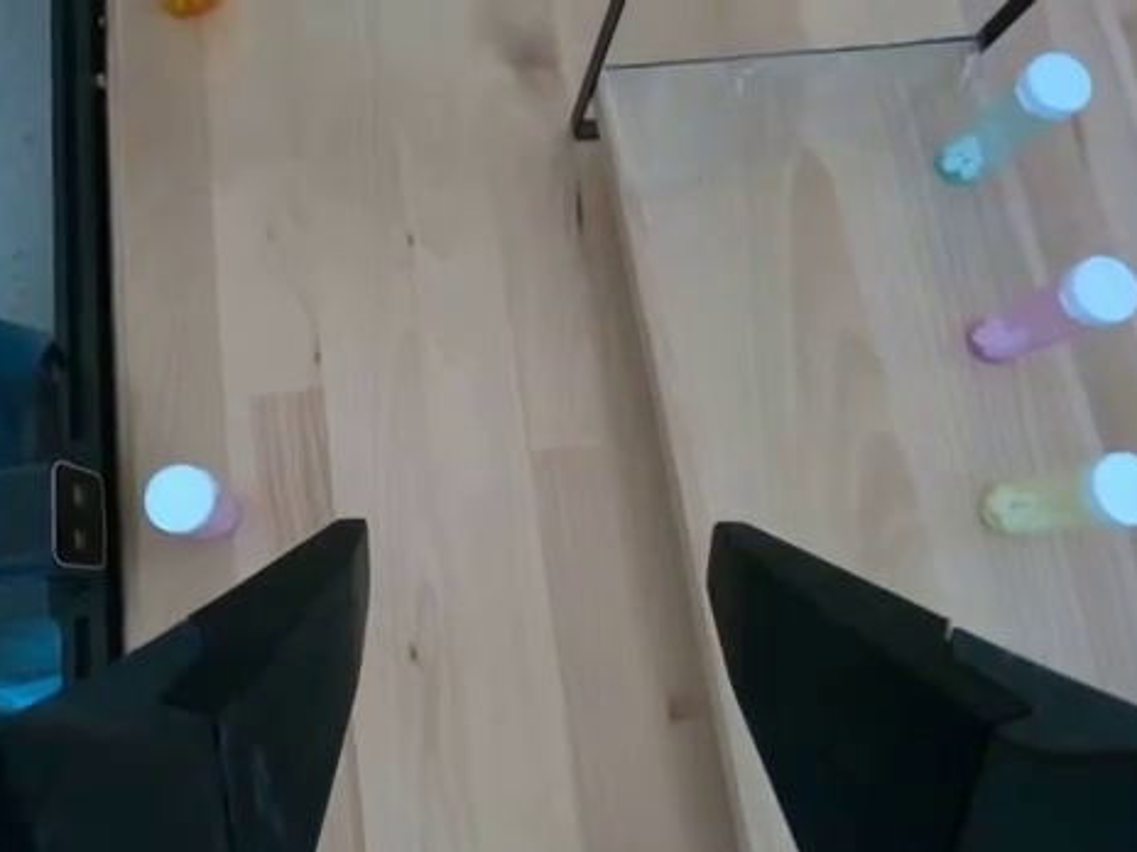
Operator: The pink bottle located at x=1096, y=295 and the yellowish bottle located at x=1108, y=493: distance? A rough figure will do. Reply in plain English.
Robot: Somewhere around 8 cm.
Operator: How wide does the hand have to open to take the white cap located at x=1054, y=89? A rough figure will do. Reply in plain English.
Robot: I'd say 3 cm.
